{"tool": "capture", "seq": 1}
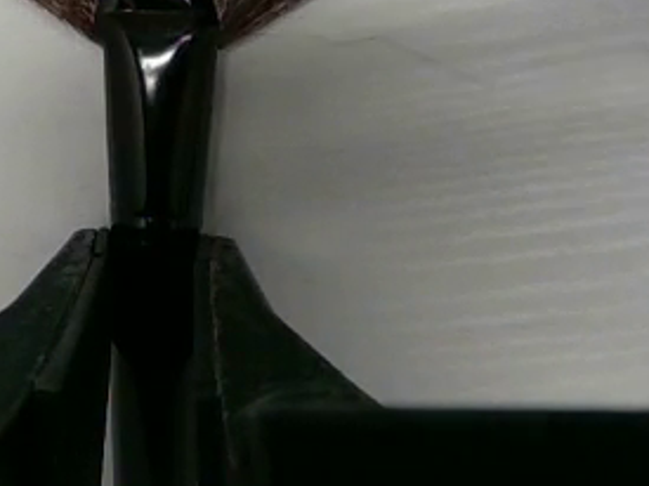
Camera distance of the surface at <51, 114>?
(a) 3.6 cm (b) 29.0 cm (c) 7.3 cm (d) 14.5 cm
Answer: (d)
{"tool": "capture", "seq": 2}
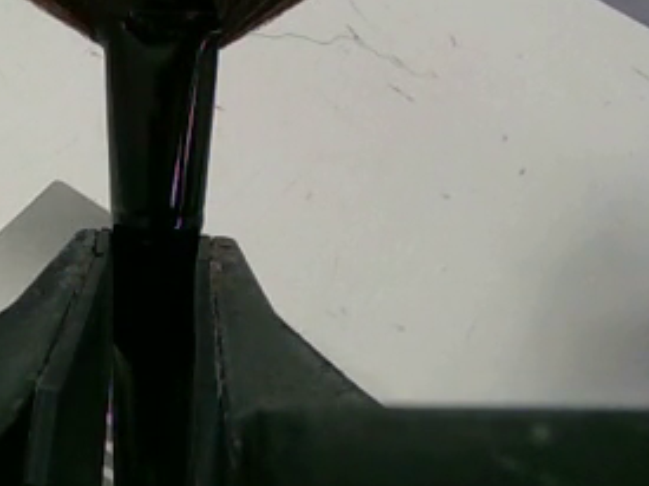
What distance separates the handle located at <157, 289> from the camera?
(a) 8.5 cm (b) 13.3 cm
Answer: (b)
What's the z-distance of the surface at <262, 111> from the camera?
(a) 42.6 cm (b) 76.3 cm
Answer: (a)
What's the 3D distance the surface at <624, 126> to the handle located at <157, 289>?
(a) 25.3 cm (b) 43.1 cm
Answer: (b)
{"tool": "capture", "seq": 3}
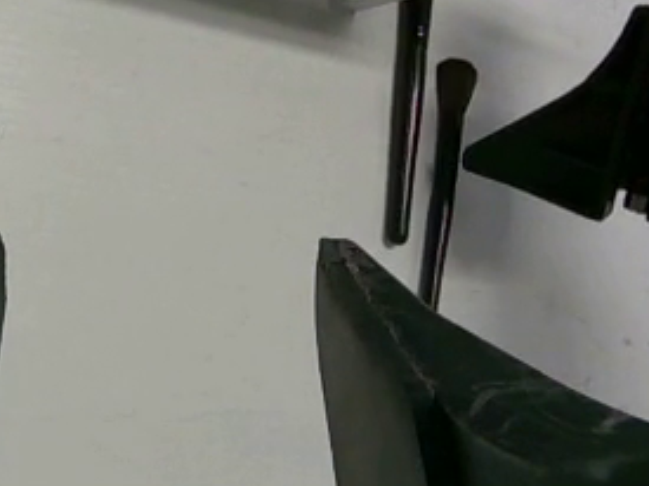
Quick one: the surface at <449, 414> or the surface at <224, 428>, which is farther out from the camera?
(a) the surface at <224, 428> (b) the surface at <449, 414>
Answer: (a)
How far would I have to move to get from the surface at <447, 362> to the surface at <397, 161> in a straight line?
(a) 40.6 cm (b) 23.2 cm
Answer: (a)
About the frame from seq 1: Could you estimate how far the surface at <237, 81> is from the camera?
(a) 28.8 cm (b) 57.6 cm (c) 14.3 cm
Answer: (c)
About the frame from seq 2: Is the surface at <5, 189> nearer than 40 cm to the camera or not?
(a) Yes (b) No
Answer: (a)
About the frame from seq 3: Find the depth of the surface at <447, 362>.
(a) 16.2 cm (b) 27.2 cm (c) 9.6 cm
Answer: (c)
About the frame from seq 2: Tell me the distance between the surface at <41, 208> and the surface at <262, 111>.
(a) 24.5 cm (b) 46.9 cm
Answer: (a)
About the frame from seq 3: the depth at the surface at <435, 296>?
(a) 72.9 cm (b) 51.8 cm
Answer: (b)
